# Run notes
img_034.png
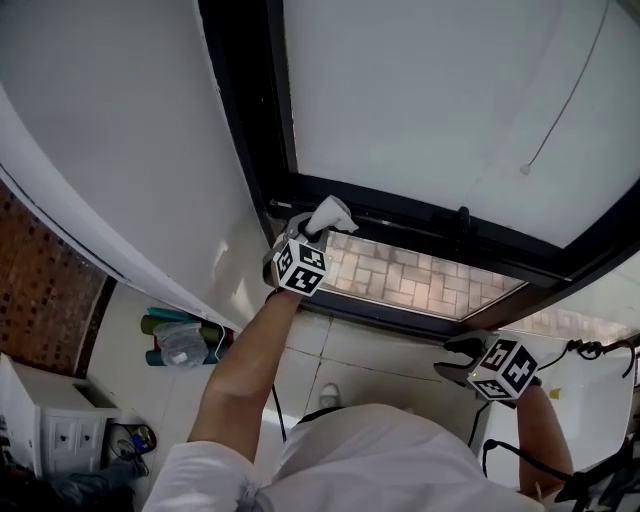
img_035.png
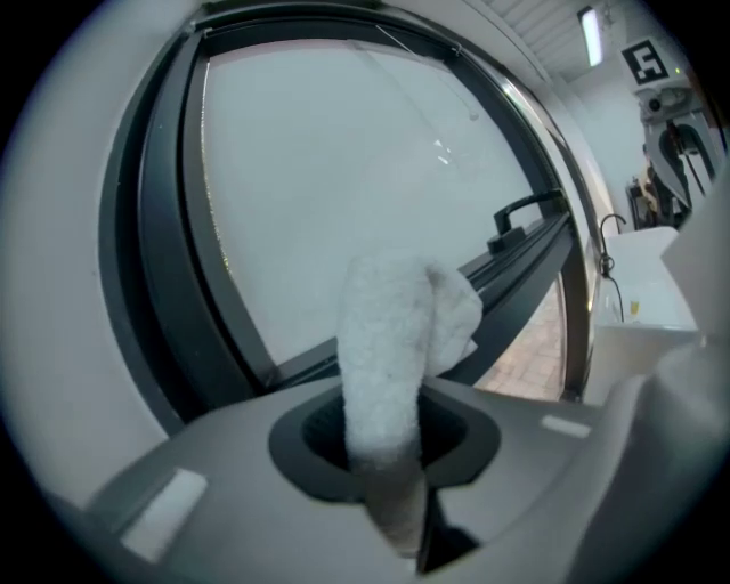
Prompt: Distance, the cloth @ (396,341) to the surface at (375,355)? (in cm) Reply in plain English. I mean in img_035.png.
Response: They're about 1.1 centimeters apart.

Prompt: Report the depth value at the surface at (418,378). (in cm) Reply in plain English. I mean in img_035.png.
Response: 7.9 centimeters.

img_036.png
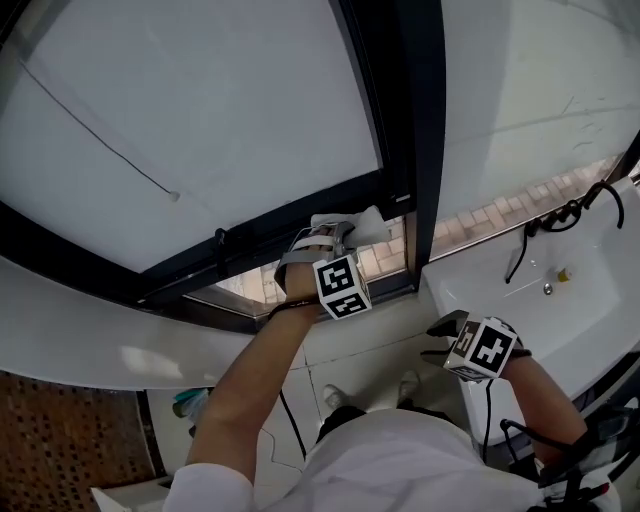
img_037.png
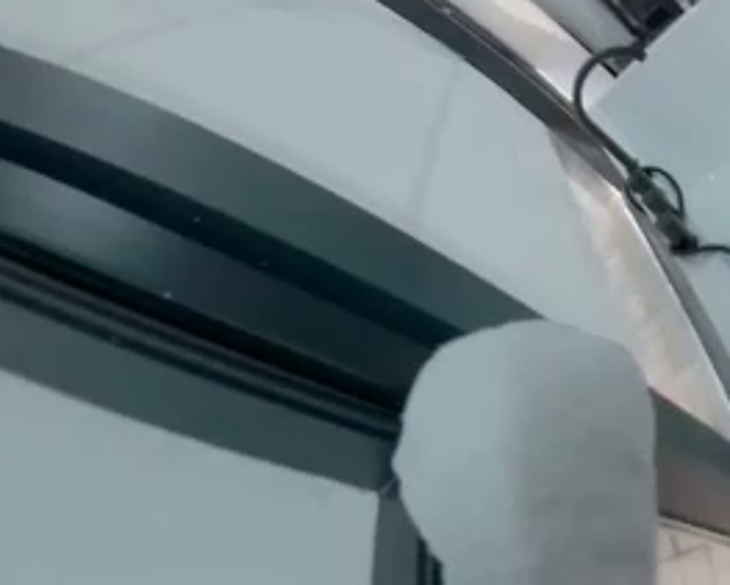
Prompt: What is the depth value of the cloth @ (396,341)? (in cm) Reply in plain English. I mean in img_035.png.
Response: Somewhere near 7.8 centimeters.

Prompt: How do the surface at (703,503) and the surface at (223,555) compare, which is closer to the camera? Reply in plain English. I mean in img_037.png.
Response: The surface at (223,555) is closest.

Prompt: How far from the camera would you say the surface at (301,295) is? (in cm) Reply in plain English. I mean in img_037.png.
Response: I'd say 20.1 centimeters.

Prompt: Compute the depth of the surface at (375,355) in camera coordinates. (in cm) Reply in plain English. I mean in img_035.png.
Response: 7.7 centimeters, roughly.

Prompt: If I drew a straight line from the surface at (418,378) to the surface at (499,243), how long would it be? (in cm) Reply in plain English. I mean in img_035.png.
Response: ~23.7 centimeters

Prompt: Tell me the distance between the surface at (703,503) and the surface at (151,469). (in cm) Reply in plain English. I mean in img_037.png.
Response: The distance is about 46.7 centimeters.

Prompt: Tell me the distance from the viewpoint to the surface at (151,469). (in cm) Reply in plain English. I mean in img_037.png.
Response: Maybe 18.1 centimeters.

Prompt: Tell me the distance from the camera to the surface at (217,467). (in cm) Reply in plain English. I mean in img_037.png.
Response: 19.5 centimeters.

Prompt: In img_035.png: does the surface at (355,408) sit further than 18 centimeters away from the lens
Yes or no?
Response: No.

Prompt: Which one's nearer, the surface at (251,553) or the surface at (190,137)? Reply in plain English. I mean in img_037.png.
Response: the surface at (251,553)

